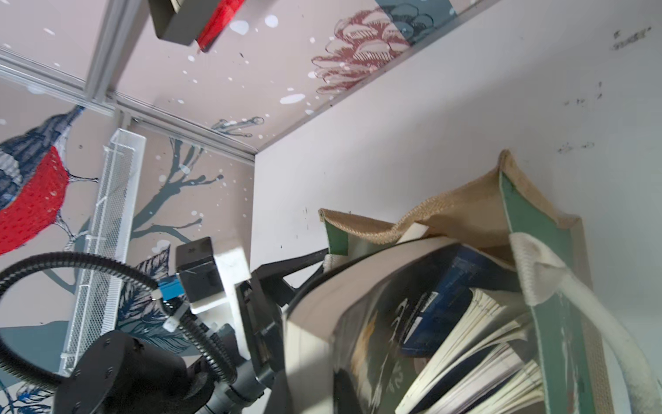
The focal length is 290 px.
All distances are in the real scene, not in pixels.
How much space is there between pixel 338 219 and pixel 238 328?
0.417ft

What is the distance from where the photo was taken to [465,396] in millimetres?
224

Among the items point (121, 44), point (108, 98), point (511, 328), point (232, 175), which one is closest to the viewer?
point (511, 328)

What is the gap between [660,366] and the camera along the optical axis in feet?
0.930

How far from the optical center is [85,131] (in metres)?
0.633

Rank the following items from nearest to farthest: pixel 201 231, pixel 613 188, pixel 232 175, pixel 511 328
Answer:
pixel 511 328 → pixel 613 188 → pixel 201 231 → pixel 232 175

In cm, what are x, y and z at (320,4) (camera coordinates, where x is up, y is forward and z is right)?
(32.2, 51.7, -2.0)

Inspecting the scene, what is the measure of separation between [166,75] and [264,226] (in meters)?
0.400

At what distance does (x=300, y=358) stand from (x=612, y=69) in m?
0.467

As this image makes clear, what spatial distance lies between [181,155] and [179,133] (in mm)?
55

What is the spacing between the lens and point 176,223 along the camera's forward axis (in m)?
0.741

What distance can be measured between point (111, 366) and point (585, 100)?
531 millimetres

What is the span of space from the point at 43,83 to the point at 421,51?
2.501 ft

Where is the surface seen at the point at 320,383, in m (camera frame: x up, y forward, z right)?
(-0.046, 0.081, -0.003)

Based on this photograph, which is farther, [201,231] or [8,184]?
[201,231]

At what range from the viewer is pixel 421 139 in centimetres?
51.0

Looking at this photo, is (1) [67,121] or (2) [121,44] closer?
(2) [121,44]

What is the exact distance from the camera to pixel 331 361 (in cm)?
8.3

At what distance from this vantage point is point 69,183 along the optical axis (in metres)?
0.593

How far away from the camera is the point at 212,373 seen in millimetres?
232

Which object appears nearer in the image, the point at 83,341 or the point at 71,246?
the point at 83,341

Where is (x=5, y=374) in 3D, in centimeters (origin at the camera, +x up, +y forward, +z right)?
(-27.6, 47.0, -57.6)

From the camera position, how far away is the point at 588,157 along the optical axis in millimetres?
358
